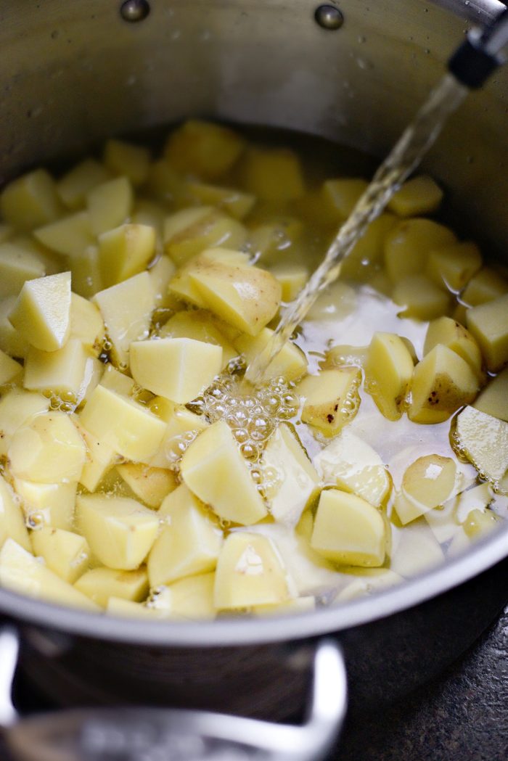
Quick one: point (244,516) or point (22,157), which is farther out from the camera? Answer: point (22,157)
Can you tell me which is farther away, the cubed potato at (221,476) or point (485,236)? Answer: point (485,236)
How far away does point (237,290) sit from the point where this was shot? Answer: 48.1 centimetres
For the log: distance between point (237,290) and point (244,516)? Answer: 10.0 centimetres
